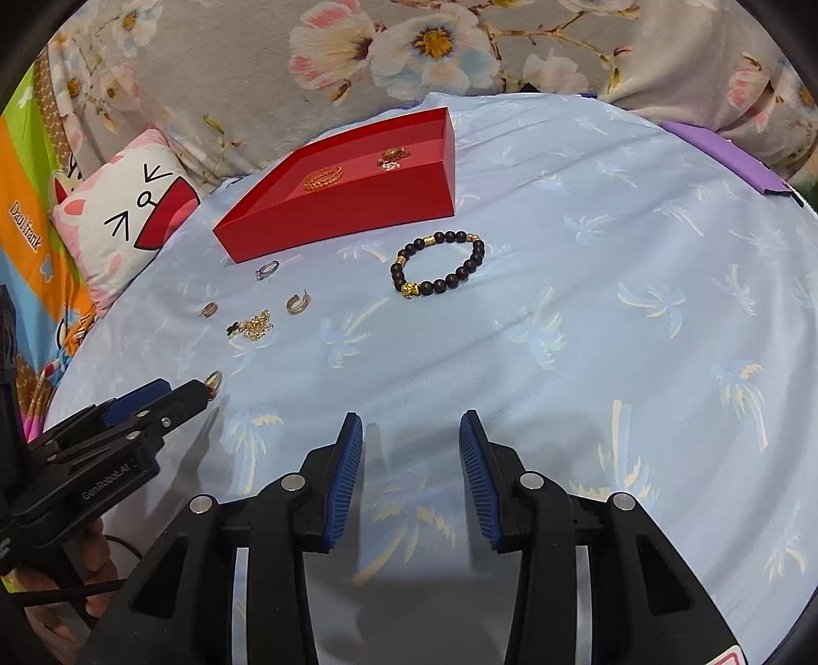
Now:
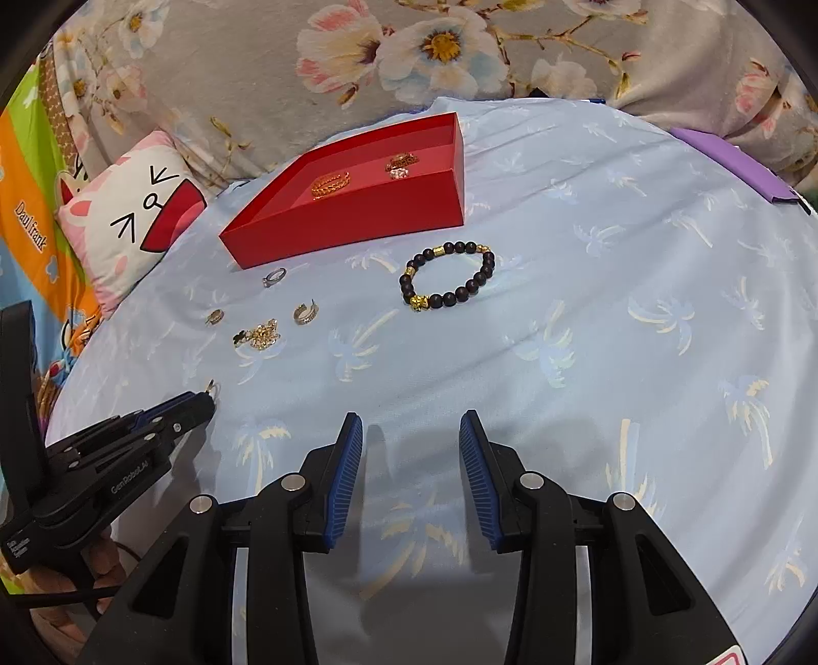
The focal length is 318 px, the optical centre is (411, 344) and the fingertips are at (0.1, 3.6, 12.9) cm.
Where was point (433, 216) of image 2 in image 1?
[423, 207]
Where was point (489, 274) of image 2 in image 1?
[478, 261]
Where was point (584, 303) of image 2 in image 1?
[574, 290]
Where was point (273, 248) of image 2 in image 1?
[266, 242]
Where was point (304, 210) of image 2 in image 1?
[296, 204]
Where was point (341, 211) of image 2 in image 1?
[333, 204]
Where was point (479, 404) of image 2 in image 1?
[470, 388]
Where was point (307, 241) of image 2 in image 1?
[299, 234]
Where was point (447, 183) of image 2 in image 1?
[437, 175]
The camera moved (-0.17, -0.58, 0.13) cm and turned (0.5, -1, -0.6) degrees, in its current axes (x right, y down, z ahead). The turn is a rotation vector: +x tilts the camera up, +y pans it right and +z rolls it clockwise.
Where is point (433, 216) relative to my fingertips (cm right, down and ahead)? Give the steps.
Same point in image 1: (423, 207)
Lens distortion: small
Without the rotation = (423, 207) rotated by (-0.5, 1, 0.6) degrees = (430, 210)
Shift in y = 210 − 216 = -6 px, too small to triangulate
Depth ≈ 23.5 cm
Right of the camera ≈ 1.7 cm
Down from the camera ≈ -10.1 cm
Offset = (right, down, depth) − fingertips = (1.7, -10.1, 23.5) − (0.1, 3.6, 12.9) = (1.6, -13.7, 10.6) cm
Would the fingertips close on that exact spot? no
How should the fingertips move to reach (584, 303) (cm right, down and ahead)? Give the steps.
Same point in image 1: (574, 290)
Lens distortion: too large to triangulate
Depth ≈ 15.7 cm
Right of the camera ≈ 9.6 cm
Down from the camera ≈ -2.3 cm
Offset = (right, down, depth) − fingertips = (9.6, -2.3, 15.7) − (0.1, 3.6, 12.9) = (9.5, -5.9, 2.8) cm
Would the fingertips close on that exact spot? no
